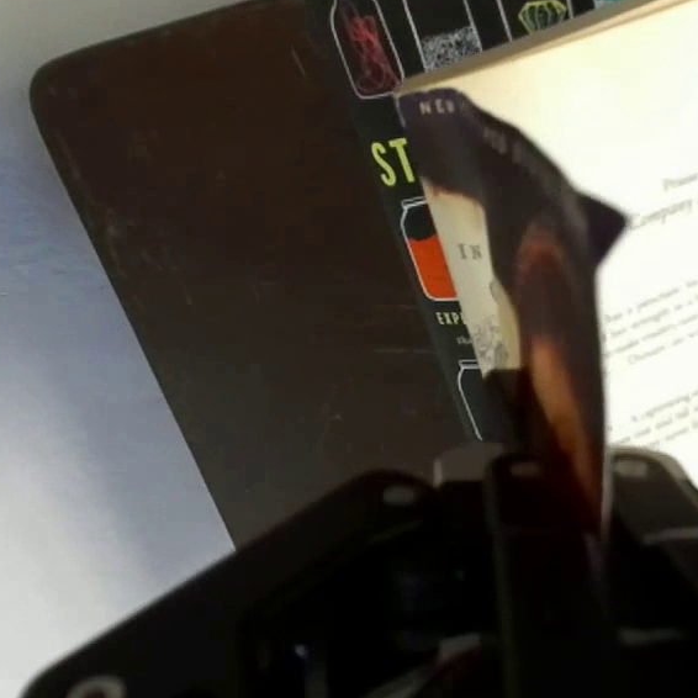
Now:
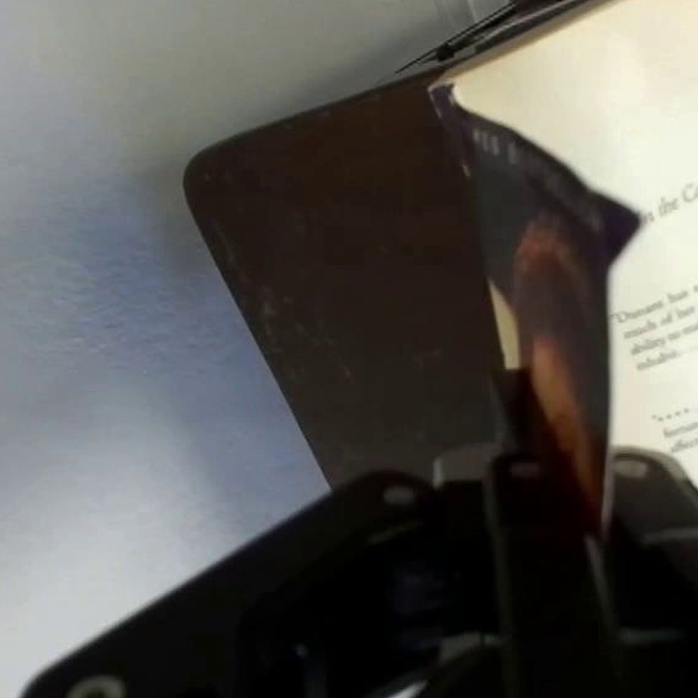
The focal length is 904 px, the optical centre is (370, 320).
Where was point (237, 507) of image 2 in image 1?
[95, 436]
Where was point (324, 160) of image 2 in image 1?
[167, 82]
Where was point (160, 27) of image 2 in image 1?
out of view
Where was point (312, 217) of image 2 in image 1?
[155, 139]
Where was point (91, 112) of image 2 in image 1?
out of view
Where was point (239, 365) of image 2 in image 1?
[108, 294]
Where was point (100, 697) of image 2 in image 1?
on the gripper
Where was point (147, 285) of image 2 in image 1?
[12, 205]
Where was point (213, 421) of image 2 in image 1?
[77, 348]
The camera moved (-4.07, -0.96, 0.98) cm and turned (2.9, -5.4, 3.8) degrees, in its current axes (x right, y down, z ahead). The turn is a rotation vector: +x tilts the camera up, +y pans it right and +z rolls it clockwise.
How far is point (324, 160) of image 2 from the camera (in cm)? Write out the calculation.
Same point in image 1: (167, 82)
Lens distortion: small
Corrected for the turn = (167, 82) rotated by (-2.9, 5.4, -3.8) degrees = (243, 145)
Parallax in x = 243 − 324 = -81 px
Pixels from centre = 243 − 370 = -127 px
Depth = (focal length × move right − pixels from centre × move ahead) ÷ parallax = (904 × (-4.07) − (-127) × 0.98) ÷ (-81) = (-3679.28 − (-124.46)) ÷ (-81) = -3554.82 ÷ (-81) = 43.9 cm
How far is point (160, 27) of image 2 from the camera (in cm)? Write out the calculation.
Same point in image 1: out of view, so can't triangulate
Estimated depth ≈ 81.0 cm
